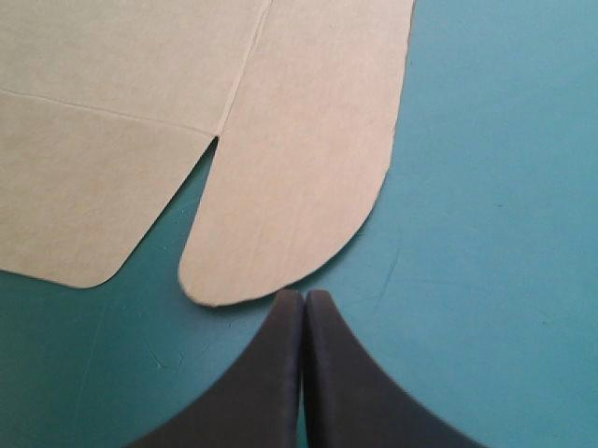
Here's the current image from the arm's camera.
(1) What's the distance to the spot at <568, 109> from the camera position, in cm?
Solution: It's about 26.8 cm away.
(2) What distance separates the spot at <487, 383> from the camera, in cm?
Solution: 21.0 cm from the camera.
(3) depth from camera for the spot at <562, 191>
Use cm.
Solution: Somewhere near 24.7 cm.
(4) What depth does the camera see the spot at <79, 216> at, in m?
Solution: Approximately 0.236 m.
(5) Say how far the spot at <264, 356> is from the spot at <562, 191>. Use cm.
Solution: approx 22.0 cm
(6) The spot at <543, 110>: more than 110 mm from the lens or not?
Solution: yes
